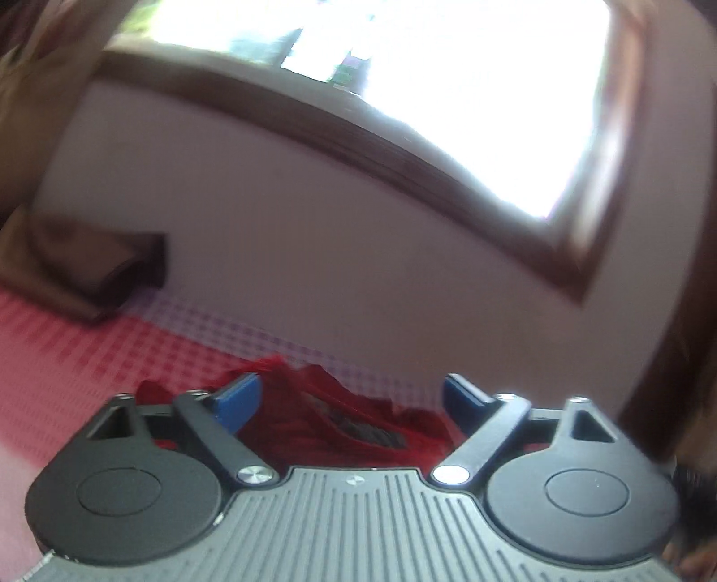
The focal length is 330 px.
In terms of distance to the camera, which is greater: the checked red-and-white cloth @ column 90, row 349 or the pale wall @ column 291, row 224? The pale wall
How far away does the spot at column 223, row 571 sit from the point where this was shot? Around 3.4 centimetres
Depth of the spot at column 216, row 179 from the viewer? Around 46.5 centimetres
I need to know which of the spot at column 316, row 326 and the spot at column 260, row 530 is farther from the camera. The spot at column 316, row 326
Estimate the distance that separates the spot at column 93, row 249 and the checked red-and-white cloth @ column 90, row 349. Around 17.9 centimetres
What's the spatial distance between the spot at column 501, row 141 and the spot at column 224, row 110? Around 52.1 centimetres
